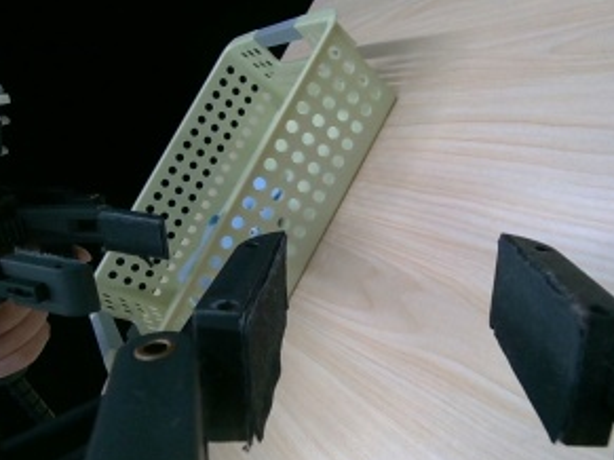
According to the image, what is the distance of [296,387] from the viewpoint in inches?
12.00

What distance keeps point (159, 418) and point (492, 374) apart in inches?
7.45

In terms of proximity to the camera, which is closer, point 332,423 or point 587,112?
point 587,112

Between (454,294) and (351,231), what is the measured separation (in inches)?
4.26

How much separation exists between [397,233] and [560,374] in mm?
225

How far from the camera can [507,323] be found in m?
0.091

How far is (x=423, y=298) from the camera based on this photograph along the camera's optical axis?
0.256m

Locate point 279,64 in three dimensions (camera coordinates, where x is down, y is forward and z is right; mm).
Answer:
(-163, 456, -26)

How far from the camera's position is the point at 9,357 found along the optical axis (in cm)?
28.3

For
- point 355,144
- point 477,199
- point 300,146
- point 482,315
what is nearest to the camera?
point 482,315

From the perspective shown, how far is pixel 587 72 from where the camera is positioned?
23.5 centimetres

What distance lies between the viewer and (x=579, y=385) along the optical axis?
0.222 feet

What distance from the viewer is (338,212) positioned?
35.4 centimetres

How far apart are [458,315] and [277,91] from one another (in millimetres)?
357

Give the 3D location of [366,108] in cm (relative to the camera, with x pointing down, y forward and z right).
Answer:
(-9.2, 34.6, 4.5)

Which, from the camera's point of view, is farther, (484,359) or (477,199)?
(477,199)

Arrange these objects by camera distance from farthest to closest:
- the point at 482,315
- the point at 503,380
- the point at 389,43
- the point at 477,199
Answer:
the point at 389,43, the point at 477,199, the point at 482,315, the point at 503,380

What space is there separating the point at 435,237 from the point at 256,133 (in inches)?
11.71

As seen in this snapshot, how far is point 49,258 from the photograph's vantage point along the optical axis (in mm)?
205

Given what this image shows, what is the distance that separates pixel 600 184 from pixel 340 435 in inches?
7.48

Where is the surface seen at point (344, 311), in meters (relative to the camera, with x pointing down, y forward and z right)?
(0.053, 0.301, 0.026)

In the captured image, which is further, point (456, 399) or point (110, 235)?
point (110, 235)

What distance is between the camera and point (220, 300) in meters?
0.076
